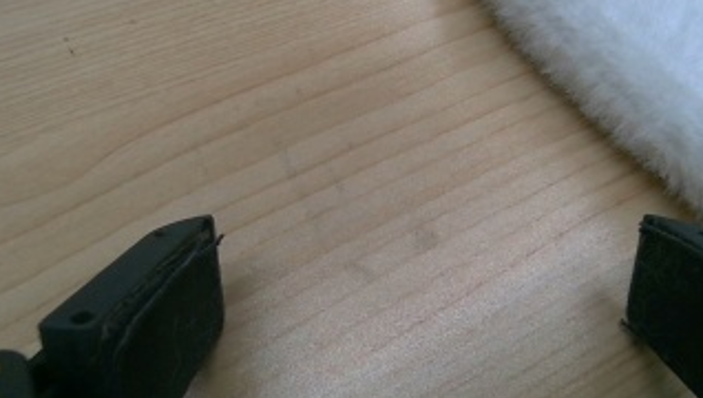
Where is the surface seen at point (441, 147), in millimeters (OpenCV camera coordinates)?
(27, -16, 145)

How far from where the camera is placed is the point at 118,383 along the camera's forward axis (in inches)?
2.48

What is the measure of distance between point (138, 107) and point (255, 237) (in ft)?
0.196

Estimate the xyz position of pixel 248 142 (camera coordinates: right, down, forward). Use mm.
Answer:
(-31, -17, 147)

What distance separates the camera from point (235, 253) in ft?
0.432

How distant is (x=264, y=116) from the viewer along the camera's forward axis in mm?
151

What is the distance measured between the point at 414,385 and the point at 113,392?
72 mm

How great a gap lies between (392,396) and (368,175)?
2.40 inches

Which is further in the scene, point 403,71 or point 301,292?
point 403,71

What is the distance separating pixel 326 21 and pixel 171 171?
0.074 m

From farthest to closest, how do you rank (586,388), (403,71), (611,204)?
(403,71) > (611,204) > (586,388)

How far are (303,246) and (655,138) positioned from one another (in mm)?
105

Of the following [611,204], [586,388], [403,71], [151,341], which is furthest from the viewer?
[403,71]

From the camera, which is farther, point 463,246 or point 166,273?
point 463,246

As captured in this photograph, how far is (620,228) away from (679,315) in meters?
0.054

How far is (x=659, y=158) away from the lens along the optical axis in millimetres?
133

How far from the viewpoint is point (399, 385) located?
0.374 ft

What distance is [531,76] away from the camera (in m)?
0.157

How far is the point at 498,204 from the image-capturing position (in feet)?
0.443

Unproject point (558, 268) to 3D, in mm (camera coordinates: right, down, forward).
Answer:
(56, 19, 126)

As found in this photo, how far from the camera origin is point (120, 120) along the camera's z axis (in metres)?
0.152

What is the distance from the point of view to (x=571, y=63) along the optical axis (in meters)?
0.147

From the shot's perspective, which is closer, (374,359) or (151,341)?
(151,341)
